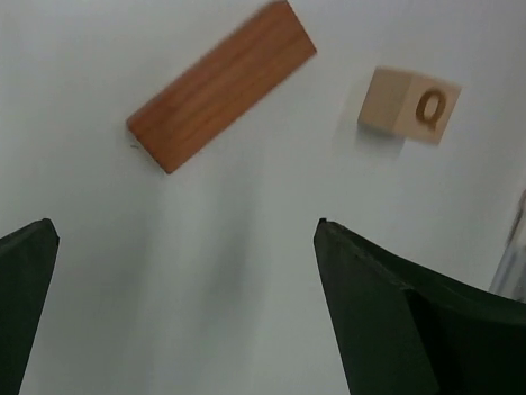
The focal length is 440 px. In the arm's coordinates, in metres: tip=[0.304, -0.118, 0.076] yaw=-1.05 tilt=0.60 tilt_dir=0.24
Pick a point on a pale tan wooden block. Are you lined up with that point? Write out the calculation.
Pale tan wooden block: at (408, 104)
Spot straight below the gripper: (163, 174)
Offset right in the image ≈ 0.113 m
Offset up in the image ≈ 0.033 m
Image right, in the arm's axes = (cos(yaw), sin(yaw)) = (cos(-1.05), sin(-1.05)) = (0.498, -0.867)
Image up, in the arm's axes = (-sin(yaw), cos(yaw)) = (0.867, 0.498)
Move = offset right · image right + offset up · image up = 0.113 · (0.498, -0.867) + 0.033 · (0.867, 0.498) = (0.085, -0.082) m
Goal = tip + move = (0.304, -0.118) + (0.085, -0.082) = (0.389, -0.200) m
Distance to move = √(0.085² + (-0.082)²) = 0.118 m
Lined up (within 0.02 m)? 0.118 ≥ 0.02, so no
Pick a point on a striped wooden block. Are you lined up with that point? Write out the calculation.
Striped wooden block: at (271, 45)
Spot straight below the gripper: (163, 174)
Offset right in the image ≈ 0.049 m
Offset up in the image ≈ 0.059 m
Image right, in the arm's axes = (cos(yaw), sin(yaw)) = (cos(-1.05), sin(-1.05)) = (0.498, -0.867)
Image up, in the arm's axes = (-sin(yaw), cos(yaw)) = (0.867, 0.498)
Move = offset right · image right + offset up · image up = 0.049 · (0.498, -0.867) + 0.059 · (0.867, 0.498) = (0.076, -0.013) m
Goal = tip + move = (0.304, -0.118) + (0.076, -0.013) = (0.380, -0.131) m
Distance to move = √(0.076² + (-0.013)²) = 0.077 m
Lined up (within 0.02 m)? 0.077 ≥ 0.02, so no
